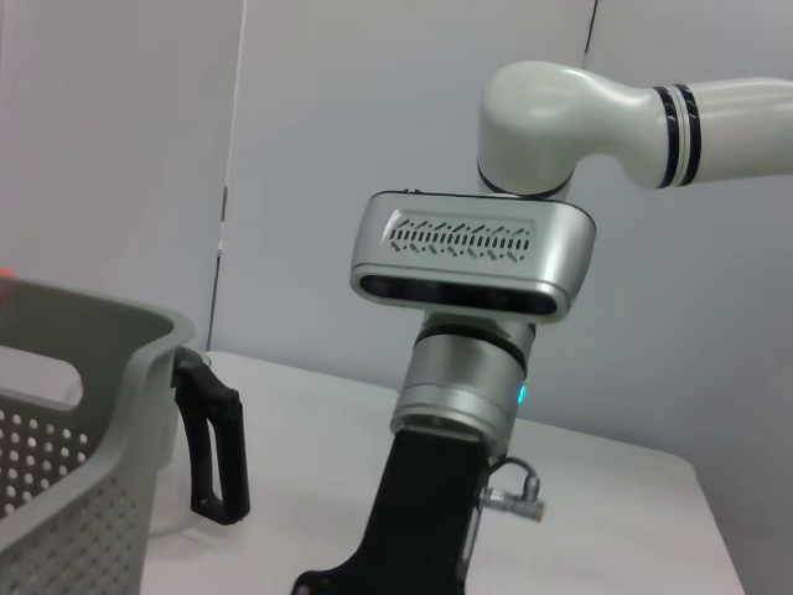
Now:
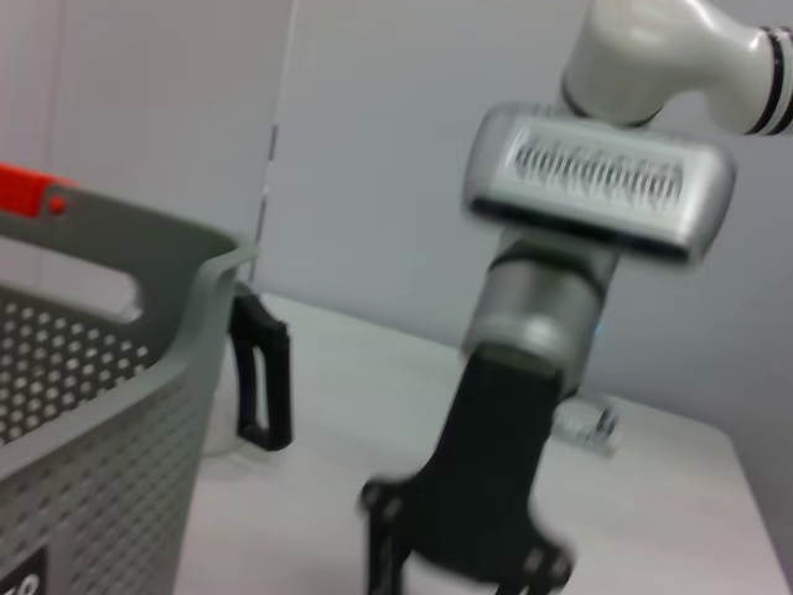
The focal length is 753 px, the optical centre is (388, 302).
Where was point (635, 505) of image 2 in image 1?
[599, 548]
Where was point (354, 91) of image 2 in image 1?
[300, 149]
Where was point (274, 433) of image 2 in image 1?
[228, 507]
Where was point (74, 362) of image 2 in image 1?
[16, 454]
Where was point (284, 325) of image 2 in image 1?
[236, 393]
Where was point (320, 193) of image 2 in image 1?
[272, 251]
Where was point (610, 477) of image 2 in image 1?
[574, 521]
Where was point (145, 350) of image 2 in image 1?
[85, 438]
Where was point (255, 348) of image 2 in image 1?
[207, 420]
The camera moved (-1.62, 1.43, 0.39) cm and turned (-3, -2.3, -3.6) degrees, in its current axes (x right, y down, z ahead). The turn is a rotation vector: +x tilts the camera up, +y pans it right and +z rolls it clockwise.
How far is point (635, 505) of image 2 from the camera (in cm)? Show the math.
Same point in image 1: (599, 548)
Lens distortion: small
Corrected for the turn = (599, 548) rotated by (3, 2.3, 3.6) degrees = (614, 521)
Shift in x = 614 - 635 = -21 px
Pixels from centre = 614 - 388 = 226 px
Depth = (focal length * move right - pixels from centre * move ahead) / shift = (753 * (-1.62) - 226 * 0.39) / (-21) = (-1219.86 - 88.14) / (-21) = -1308 / (-21) = 62.3 cm
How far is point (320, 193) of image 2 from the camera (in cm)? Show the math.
Same point in image 1: (272, 251)
Lens distortion: small
Corrected for the turn = (272, 251) rotated by (3, 2.3, 3.6) degrees = (307, 205)
Shift in x = 307 - 320 = -13 px
Pixels from centre = 307 - 388 = -81 px
Depth = (focal length * move right - pixels from centre * move ahead) / shift = (753 * (-1.62) - (-81) * 0.39) / (-13) = (-1219.86 - (-31.59)) / (-13) = -1188.27 / (-13) = 91.4 cm
